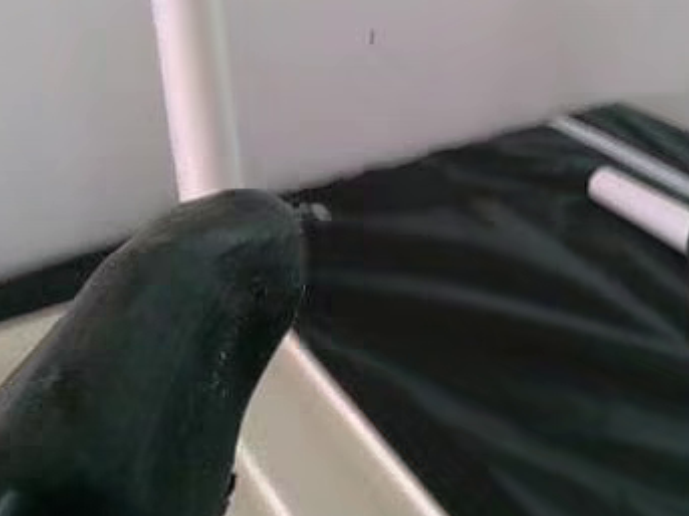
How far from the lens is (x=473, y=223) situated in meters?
0.585

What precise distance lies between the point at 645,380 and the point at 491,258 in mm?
145

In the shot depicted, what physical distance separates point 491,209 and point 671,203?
0.131 meters

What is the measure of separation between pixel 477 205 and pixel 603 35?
256mm

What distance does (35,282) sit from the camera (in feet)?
1.670

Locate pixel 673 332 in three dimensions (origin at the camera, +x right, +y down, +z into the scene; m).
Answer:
(0.193, 0.044, 0.464)

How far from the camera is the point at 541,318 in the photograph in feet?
1.600

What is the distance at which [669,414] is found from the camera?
1.344 ft

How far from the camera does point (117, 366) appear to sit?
65 mm

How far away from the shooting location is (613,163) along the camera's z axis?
0.646m

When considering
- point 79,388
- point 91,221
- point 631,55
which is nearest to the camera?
point 79,388

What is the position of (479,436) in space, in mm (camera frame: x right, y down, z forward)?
(66, 87, 403)

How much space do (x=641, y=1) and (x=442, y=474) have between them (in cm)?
55.1

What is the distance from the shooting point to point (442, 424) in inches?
16.23

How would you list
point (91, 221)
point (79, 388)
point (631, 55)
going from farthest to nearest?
1. point (631, 55)
2. point (91, 221)
3. point (79, 388)

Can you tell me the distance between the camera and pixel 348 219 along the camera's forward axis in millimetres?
595

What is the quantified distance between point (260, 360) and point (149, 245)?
17 millimetres

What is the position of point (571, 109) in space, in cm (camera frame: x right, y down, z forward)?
(21.8, -14.2, 75.8)

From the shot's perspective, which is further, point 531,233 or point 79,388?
point 531,233

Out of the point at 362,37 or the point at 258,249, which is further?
the point at 362,37

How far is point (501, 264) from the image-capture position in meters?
0.538

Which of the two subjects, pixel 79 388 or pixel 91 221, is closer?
pixel 79 388

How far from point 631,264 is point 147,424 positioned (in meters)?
0.509
